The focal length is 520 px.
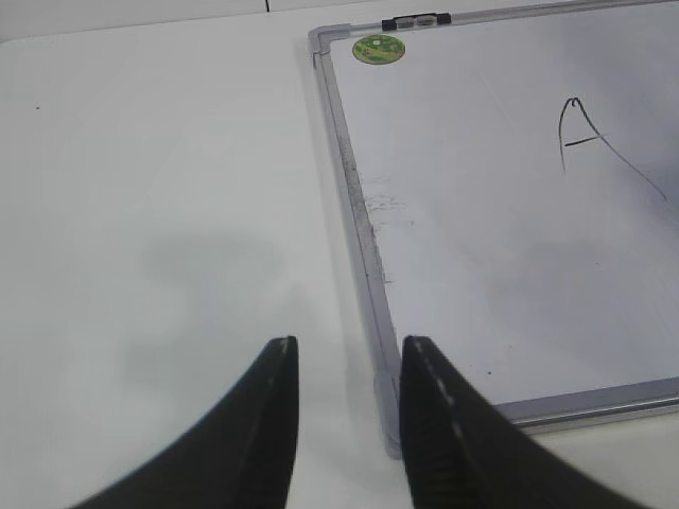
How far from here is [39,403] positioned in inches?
12.84

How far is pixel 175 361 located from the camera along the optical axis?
1.117 feet

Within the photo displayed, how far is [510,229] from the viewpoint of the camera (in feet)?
1.273

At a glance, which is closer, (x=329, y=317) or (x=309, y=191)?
(x=329, y=317)

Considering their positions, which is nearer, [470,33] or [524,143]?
[524,143]

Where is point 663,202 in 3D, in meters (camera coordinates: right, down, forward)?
(0.246, -0.027, 0.400)

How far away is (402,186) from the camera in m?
0.421

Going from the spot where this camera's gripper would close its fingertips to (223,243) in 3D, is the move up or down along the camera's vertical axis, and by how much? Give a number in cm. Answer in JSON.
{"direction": "up", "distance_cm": 2.7}

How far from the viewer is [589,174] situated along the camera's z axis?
0.420m

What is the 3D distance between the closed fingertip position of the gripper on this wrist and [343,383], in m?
0.213

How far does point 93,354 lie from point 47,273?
0.287 feet

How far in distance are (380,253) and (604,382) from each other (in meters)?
0.162

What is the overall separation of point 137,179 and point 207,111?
102 mm

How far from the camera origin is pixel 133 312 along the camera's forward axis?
365mm

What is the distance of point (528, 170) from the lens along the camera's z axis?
426mm

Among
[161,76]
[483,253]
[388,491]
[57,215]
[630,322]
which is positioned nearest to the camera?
[388,491]

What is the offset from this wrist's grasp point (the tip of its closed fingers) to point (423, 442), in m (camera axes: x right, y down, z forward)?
(0.013, 0.005, -0.027)

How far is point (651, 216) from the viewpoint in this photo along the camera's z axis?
39.1 centimetres

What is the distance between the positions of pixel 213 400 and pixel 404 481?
0.123 m

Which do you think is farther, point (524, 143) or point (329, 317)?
point (524, 143)

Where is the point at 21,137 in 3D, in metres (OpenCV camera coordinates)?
(-0.297, -0.093, 0.492)

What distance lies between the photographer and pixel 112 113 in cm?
50.9

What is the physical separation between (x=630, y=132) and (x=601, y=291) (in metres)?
0.175

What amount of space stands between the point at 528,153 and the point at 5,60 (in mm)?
554

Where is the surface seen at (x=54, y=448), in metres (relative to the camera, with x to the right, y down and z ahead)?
(-0.167, 0.123, 0.308)

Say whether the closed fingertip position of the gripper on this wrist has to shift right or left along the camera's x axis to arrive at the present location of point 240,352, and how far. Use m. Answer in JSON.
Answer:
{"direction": "left", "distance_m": 0.067}

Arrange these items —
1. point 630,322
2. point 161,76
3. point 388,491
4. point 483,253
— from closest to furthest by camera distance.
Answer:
1. point 388,491
2. point 630,322
3. point 483,253
4. point 161,76
